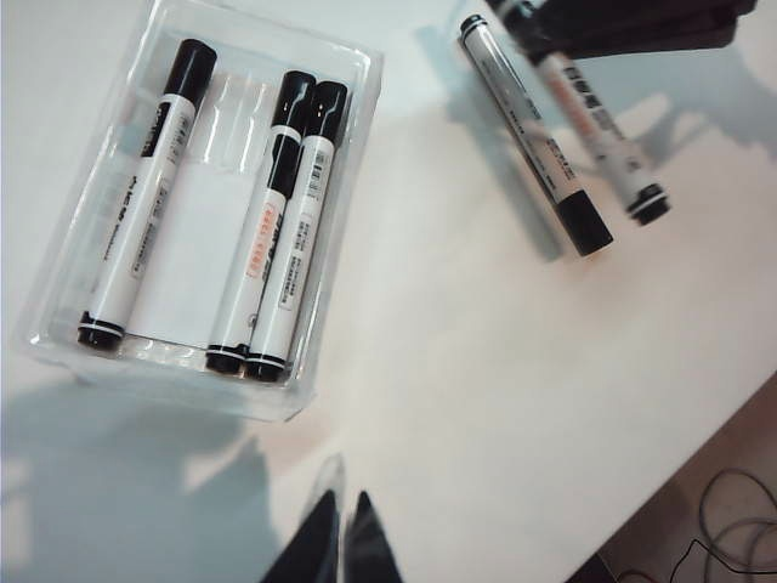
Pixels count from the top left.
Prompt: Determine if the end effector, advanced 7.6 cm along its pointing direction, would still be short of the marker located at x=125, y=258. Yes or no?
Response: yes

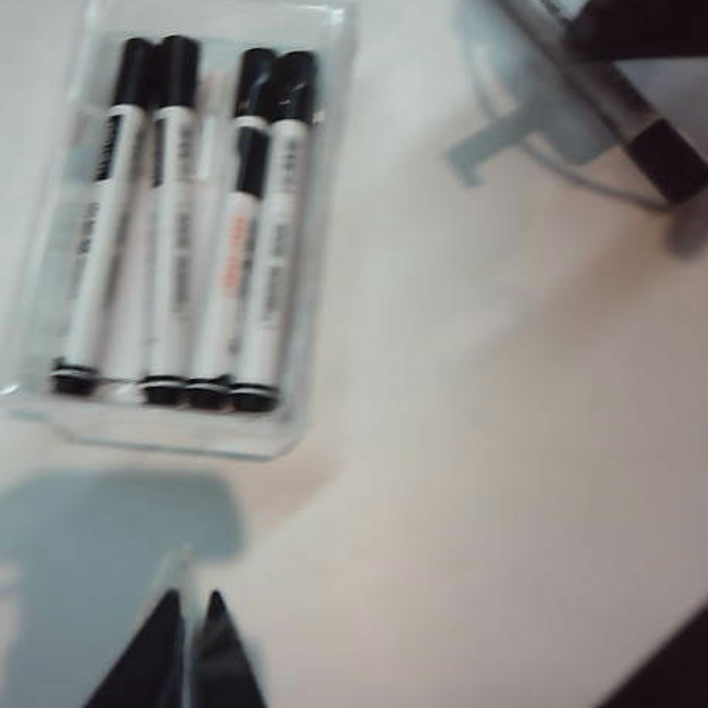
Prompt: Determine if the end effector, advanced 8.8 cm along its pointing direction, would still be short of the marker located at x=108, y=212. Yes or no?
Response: yes

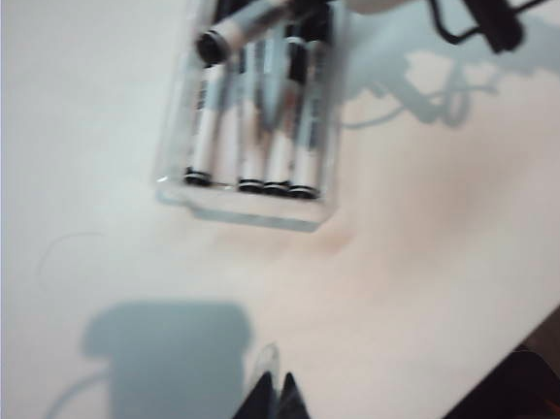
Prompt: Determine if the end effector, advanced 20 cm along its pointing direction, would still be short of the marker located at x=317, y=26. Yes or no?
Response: yes

